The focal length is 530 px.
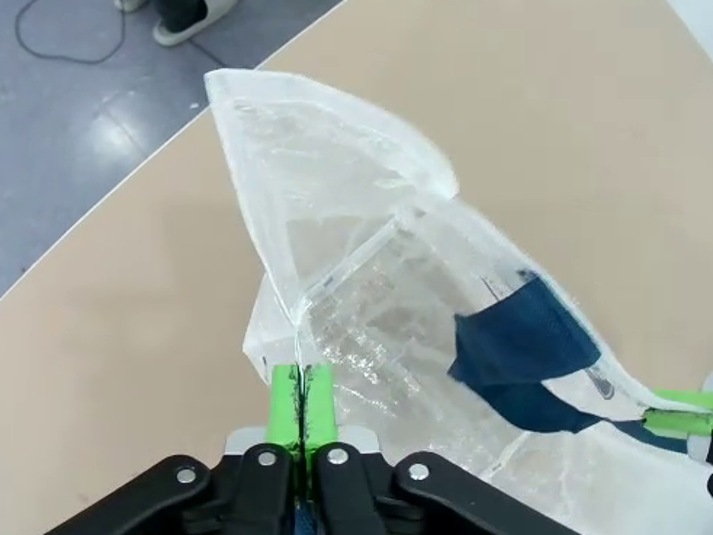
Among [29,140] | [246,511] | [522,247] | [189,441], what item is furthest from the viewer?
[29,140]

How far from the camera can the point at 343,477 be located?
0.329 ft

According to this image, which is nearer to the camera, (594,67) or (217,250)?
(217,250)

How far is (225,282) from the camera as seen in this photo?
413 mm

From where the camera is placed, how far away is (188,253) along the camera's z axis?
0.408m

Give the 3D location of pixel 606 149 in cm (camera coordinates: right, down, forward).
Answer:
(26.8, -12.3, 51.0)

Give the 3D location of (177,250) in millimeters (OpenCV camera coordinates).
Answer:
(-143, -13, 407)

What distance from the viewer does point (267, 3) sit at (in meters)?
1.313

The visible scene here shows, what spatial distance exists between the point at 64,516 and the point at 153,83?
1.144m

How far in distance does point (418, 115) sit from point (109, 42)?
1134 mm

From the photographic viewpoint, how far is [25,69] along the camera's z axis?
3.782 feet

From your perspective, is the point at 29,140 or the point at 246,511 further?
the point at 29,140

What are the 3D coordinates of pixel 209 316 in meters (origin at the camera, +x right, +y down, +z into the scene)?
(-0.116, 0.039, 0.408)

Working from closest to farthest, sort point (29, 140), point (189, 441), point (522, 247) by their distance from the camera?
1. point (189, 441)
2. point (522, 247)
3. point (29, 140)

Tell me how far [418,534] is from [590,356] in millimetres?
93

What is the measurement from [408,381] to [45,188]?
1.141 meters

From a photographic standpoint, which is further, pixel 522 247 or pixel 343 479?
pixel 522 247

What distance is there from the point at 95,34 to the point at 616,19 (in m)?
1.264

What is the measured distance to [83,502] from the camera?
1.216 feet

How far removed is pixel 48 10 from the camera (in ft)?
3.853

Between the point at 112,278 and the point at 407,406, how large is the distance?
10.17 inches

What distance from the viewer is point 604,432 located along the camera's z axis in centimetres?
42.7

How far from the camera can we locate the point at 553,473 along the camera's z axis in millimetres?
417
